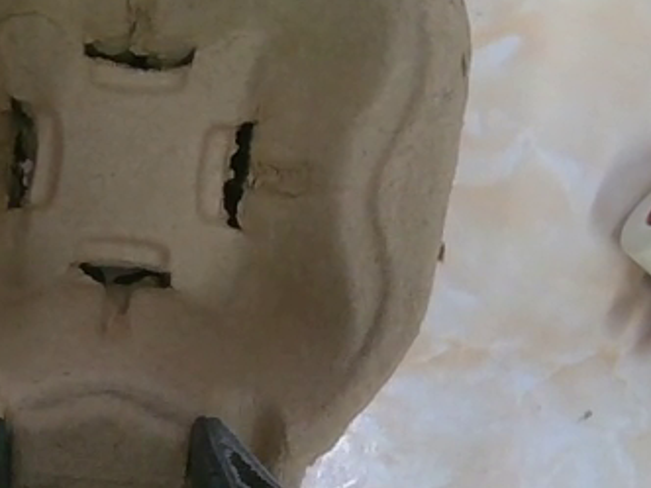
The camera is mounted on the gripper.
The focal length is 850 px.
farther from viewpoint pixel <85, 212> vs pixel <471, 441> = pixel <471, 441>
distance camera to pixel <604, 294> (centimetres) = 24.7
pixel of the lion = No lion in view.
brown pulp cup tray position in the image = <138, 136>
